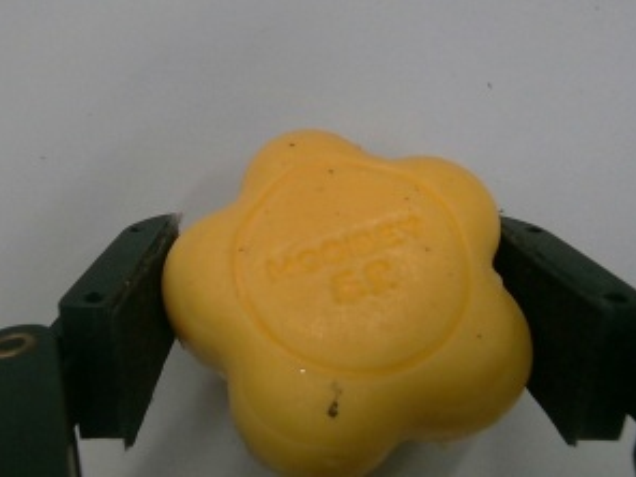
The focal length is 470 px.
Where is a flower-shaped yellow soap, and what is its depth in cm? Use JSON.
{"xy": [340, 304], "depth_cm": 6.9}
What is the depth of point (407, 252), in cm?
7.2
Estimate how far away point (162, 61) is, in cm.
14.5
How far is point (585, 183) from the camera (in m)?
0.123
